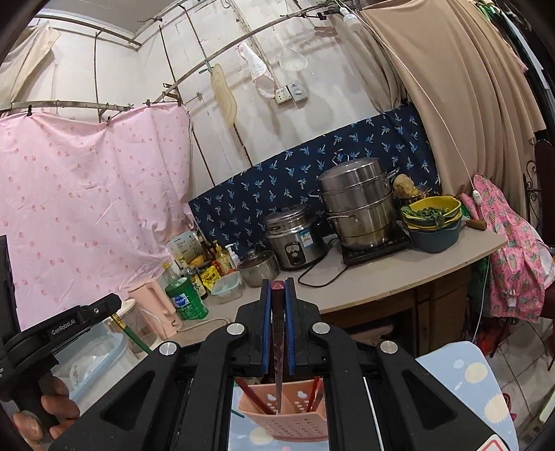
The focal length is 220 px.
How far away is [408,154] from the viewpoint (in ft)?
2.954

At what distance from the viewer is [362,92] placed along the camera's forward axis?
3.370 feet

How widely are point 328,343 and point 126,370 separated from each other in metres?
0.605

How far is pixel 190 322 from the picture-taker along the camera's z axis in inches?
31.50

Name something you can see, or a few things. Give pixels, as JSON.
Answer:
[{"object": "dark maroon chopstick", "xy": [278, 341]}, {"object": "green chopstick", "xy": [134, 339]}, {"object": "light blue patterned tabletop", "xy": [464, 373]}]

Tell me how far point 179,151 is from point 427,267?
1.401 m

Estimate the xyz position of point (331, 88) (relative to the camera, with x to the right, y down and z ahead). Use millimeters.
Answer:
(308, -792, 1058)

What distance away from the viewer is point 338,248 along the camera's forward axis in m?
1.038

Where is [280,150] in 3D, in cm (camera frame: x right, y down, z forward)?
(1.7, -43.6, 122.0)

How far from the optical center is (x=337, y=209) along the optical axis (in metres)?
0.795

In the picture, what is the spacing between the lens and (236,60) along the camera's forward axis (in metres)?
1.097

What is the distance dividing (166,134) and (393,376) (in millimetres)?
1428

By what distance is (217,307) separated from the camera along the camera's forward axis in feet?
2.986

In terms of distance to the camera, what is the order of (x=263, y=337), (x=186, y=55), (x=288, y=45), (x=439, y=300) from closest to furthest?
1. (x=263, y=337)
2. (x=439, y=300)
3. (x=288, y=45)
4. (x=186, y=55)

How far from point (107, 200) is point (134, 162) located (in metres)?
0.295

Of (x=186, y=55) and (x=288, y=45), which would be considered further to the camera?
(x=186, y=55)

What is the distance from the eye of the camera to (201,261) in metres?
1.196

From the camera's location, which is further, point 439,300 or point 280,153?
point 280,153
